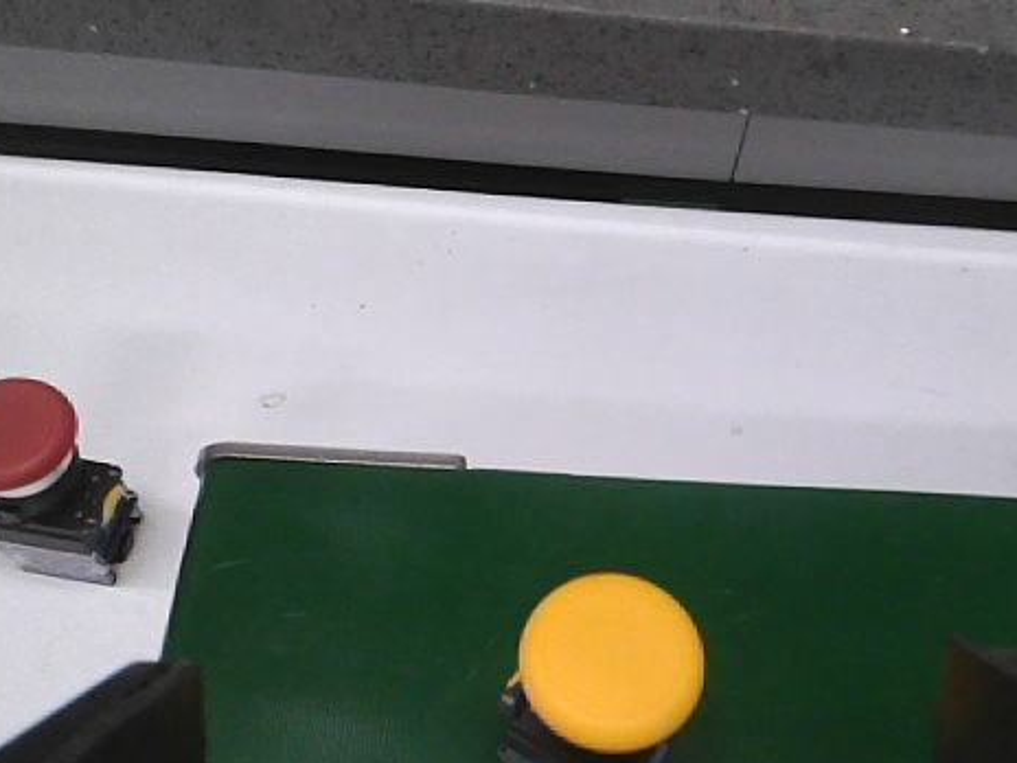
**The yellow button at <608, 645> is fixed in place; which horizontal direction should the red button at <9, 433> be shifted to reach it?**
right

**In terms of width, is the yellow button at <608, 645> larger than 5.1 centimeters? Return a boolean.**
false

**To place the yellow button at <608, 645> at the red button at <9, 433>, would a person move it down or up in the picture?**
up

